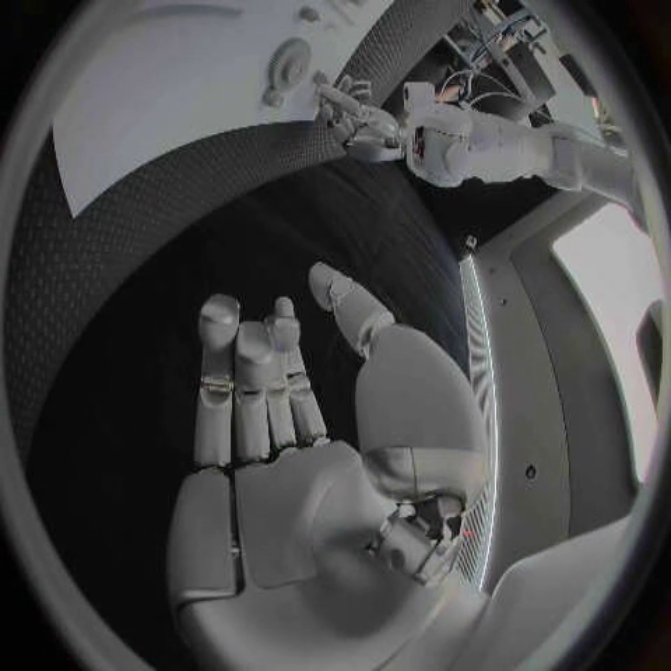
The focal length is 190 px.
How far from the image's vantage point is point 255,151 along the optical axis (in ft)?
0.747

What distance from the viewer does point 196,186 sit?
176 millimetres

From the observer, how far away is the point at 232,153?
0.190 meters

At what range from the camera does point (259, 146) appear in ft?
0.736

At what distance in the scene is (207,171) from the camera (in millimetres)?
175

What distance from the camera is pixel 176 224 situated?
0.187 metres
